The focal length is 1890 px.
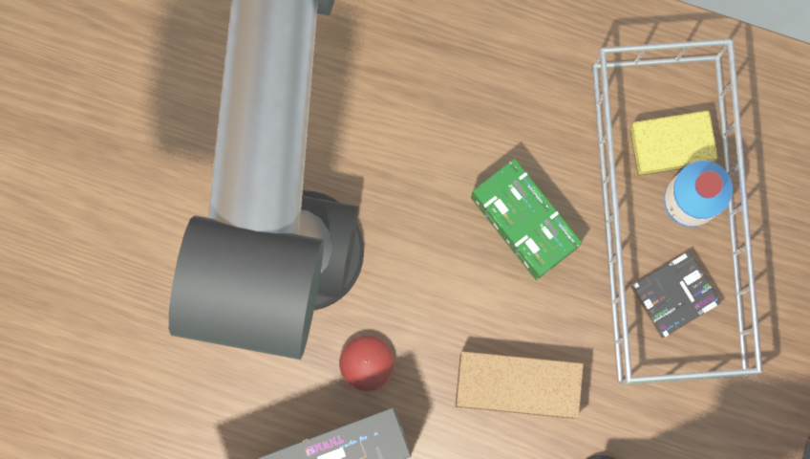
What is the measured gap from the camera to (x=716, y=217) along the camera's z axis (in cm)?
229.4

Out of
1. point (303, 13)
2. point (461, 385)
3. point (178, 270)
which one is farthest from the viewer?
point (461, 385)

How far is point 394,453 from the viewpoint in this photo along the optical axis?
6.488 ft

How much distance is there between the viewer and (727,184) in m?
2.187

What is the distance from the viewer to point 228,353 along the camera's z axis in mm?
2279

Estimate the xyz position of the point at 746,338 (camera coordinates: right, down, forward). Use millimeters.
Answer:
(411, 132, 2278)

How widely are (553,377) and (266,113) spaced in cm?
61.2

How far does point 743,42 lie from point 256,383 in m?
0.725

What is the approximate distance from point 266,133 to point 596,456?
2.345 ft

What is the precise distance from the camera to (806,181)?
229.8cm

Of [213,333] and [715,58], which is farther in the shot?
[715,58]

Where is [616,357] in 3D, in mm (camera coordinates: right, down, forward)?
(254, 153, 2269)

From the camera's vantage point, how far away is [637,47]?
2212mm

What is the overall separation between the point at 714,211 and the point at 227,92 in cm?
68.3

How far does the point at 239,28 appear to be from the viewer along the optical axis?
5.867 ft

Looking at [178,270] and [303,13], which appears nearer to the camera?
[178,270]

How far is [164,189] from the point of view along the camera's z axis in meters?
2.301
